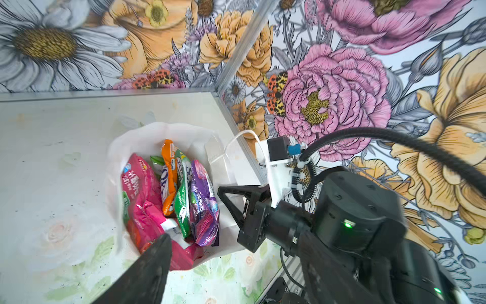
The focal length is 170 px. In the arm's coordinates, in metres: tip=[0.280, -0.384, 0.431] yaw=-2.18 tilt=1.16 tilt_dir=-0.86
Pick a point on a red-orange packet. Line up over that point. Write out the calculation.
Red-orange packet: at (167, 181)
Where the gripper would land: (141, 271)
Error right in the picture ≈ -0.018 m, ignoring height (the point only appears right of the landing spot because of the viewpoint)
Error up in the picture ≈ 0.110 m
Picture right, in the arm's axes = (cos(yaw), sin(yaw)) = (cos(-2.18), sin(-2.18)) = (-0.572, -0.820)
Picture up, in the arm's axes = (-sin(yaw), cos(yaw)) = (0.820, -0.572)
Move = error right · picture right + error up · picture up = -0.018 · (-0.572, -0.820) + 0.110 · (0.820, -0.572) = (0.100, -0.048) m
Goal = tip + move = (0.280, -0.384) + (0.100, -0.048) = (0.380, -0.432) m
Length of the move = √(0.100² + (-0.048)²) = 0.111 m
Already lined up (within 0.02 m)? 0.111 ≥ 0.02, so no
